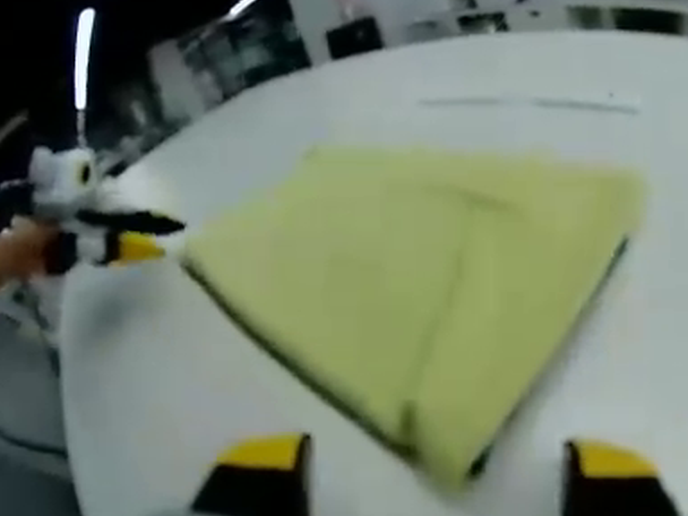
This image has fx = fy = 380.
1. Of the two, the garment at (423,267) and pixel (149,131), which is closest to the camera?
[A] pixel (149,131) [B] the garment at (423,267)
[B]
2. I'd like the distance from the camera to pixel (151,135).
[A] 265.4cm [B] 505.7cm
[B]
3. Which of these is closer to the viewer: pixel (323,242) or pixel (316,291)?
[A] pixel (316,291) [B] pixel (323,242)
[A]
4. So how far away from us is pixel (421,103) in this picture?
[A] 74.6cm [B] 49.1cm [C] 21.3cm [D] 32.4cm
[B]
5. What's the camera's distance to pixel (565,90)?
[A] 79.2cm [B] 36.9cm
[B]
6. Estimate how far from the lens pixel (396,190) is.
[A] 29.3cm [B] 310.3cm [C] 141.3cm [D] 64.3cm
[A]
7. The garment at (423,267) from pixel (149,131), distance?
[A] 401.0cm [B] 604.2cm
[B]
